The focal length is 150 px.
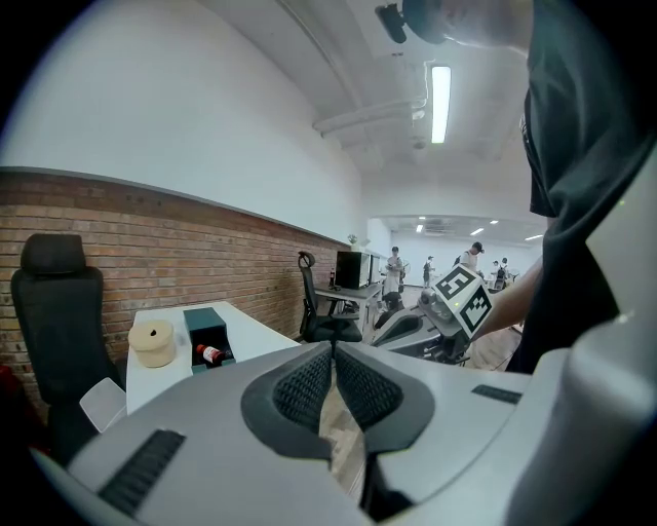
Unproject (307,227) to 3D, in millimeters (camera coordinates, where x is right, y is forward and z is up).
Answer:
(-264, 1745, 421)

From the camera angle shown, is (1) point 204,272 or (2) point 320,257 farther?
(2) point 320,257

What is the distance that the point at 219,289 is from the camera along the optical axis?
102.3cm

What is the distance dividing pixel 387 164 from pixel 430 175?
93.4 centimetres

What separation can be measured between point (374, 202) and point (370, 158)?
2.973 ft

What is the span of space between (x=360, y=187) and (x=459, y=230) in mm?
3116

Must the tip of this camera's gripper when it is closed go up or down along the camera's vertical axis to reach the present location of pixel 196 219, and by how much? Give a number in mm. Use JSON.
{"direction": "up", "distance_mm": 358}

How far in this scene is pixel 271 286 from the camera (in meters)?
1.49

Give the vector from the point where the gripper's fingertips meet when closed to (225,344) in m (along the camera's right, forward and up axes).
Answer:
(-0.395, 0.359, -0.244)

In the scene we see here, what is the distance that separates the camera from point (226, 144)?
0.81m

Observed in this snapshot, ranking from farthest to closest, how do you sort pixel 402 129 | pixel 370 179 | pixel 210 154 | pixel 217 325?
pixel 370 179 > pixel 402 129 > pixel 210 154 > pixel 217 325

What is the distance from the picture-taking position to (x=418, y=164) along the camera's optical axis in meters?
2.63

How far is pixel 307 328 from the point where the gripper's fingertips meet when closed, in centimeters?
137.0

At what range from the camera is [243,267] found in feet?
3.98

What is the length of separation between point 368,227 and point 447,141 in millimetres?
2225

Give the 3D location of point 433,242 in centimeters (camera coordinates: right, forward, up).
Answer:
(306.5, 409.2, 62.9)

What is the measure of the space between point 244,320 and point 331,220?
70.33 inches

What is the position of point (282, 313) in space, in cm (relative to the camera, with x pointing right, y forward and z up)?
(-53.4, 165.4, -55.9)

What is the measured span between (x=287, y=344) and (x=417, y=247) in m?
4.74

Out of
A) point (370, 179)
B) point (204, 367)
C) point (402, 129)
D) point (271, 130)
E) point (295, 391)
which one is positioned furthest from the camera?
point (370, 179)

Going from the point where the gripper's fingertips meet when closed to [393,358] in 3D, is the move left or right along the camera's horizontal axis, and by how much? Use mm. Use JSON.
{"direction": "right", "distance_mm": 25}

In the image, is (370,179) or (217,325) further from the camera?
(370,179)

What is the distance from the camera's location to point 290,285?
173.9cm

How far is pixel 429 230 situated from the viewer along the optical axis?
4.11 meters

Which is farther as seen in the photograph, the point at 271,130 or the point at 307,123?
the point at 307,123

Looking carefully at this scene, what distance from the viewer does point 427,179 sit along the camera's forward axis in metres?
2.58

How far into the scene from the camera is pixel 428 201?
262.0 centimetres
